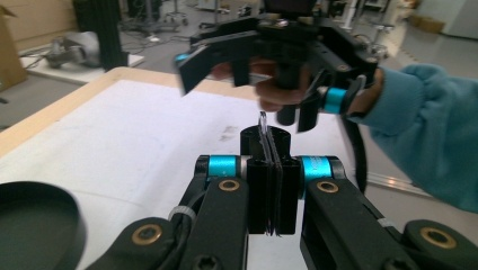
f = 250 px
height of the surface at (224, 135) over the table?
It's 0.0 inches up.
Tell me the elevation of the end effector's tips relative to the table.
The drop is 7.1 inches.
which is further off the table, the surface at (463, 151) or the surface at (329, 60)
The surface at (329, 60) is higher.
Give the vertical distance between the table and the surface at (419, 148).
Its height is 4.6 inches.
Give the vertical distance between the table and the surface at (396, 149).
It's 4.1 inches up.
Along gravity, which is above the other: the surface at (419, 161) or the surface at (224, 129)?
It's the surface at (419, 161).
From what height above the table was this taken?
The camera is at 9.8 inches.
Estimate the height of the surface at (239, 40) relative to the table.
Its height is 8.0 inches.
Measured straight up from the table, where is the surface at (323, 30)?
Its height is 8.5 inches.
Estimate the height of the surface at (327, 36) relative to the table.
It's 8.4 inches up.
